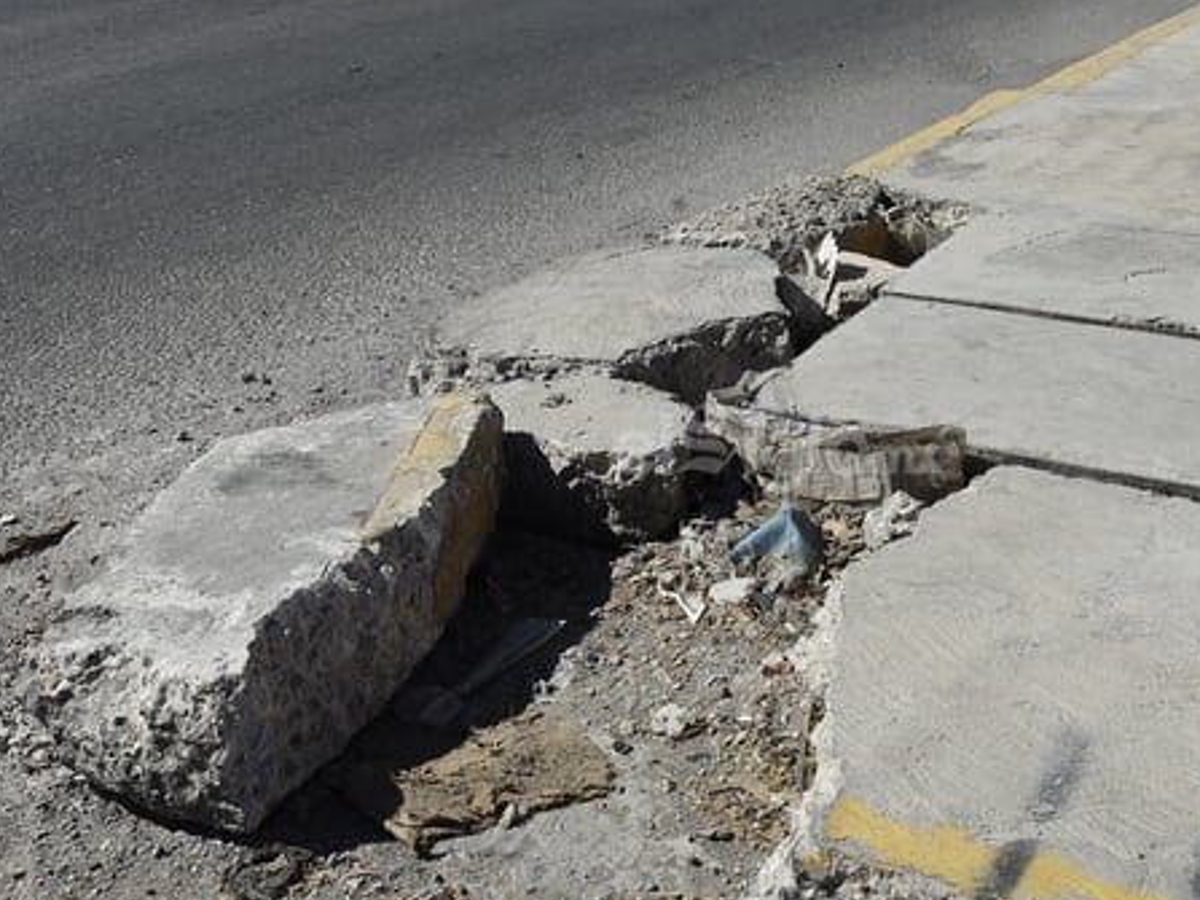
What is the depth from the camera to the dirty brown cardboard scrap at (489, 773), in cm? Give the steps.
Edges: (347, 801), (588, 731)
Real size across the view ≈ 32.3 cm
Size in the image = √((588 − 347)² + (801 − 731)²) = 251 px
Focal length ≈ 1820 px
Distance from the camera = focal length × real size / size in the image = 1820 × 32.3 / 251 = 234.2 cm
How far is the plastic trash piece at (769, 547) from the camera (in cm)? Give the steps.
Edges: (737, 575), (811, 519)
Real size across the view ≈ 14.5 cm
Size in the image = √((811 − 737)² + (575 − 519)²) = 93 px
Distance from the camera = focal length × real size / size in the image = 1820 × 14.5 / 93 = 283.8 cm
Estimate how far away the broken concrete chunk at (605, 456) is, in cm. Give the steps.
Edges: (502, 424), (695, 424)
Real size across the view ≈ 31.3 cm
Size in the image = 695 − 502 = 193 px
Distance from the camera = focal length × real size / size in the image = 1820 × 31.3 / 193 = 295.2 cm
